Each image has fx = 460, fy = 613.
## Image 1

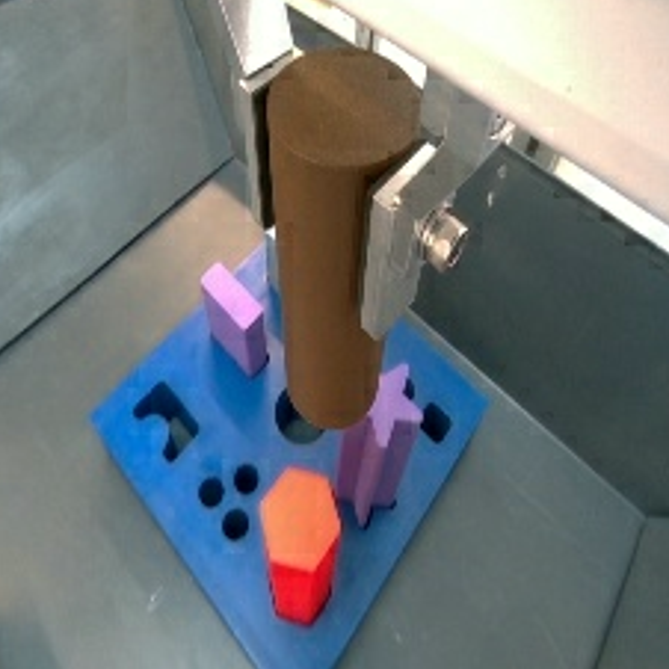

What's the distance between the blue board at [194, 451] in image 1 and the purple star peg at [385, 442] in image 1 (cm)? Roughly 16.6 cm.
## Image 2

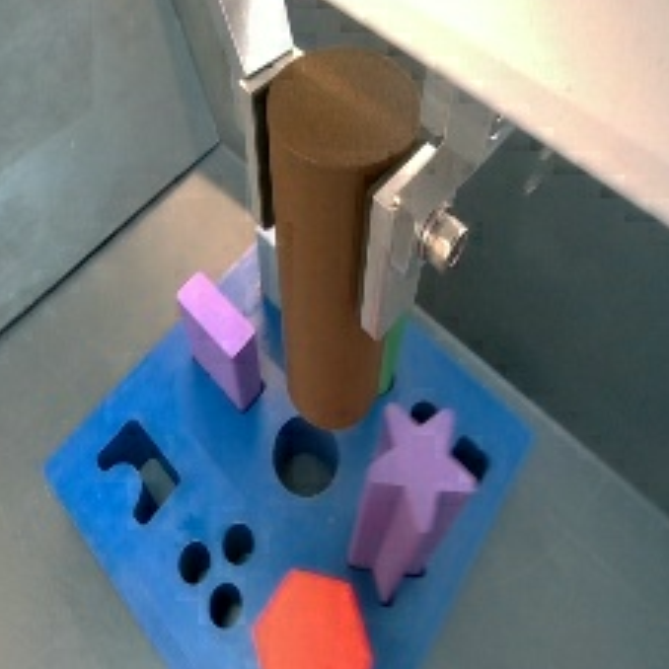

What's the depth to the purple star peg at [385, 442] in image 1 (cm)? Roughly 24.9 cm.
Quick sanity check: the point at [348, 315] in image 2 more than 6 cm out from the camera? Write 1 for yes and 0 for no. 1
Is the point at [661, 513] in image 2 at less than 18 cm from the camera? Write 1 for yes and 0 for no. 0
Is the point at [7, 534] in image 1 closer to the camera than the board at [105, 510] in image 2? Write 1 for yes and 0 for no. 0
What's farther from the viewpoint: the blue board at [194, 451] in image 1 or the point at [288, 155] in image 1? The blue board at [194, 451] in image 1.
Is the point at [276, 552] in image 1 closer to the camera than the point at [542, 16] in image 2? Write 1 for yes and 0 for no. 0
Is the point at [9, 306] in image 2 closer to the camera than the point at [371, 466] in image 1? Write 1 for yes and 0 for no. 0
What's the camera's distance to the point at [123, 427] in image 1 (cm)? Roughly 34.8 cm.
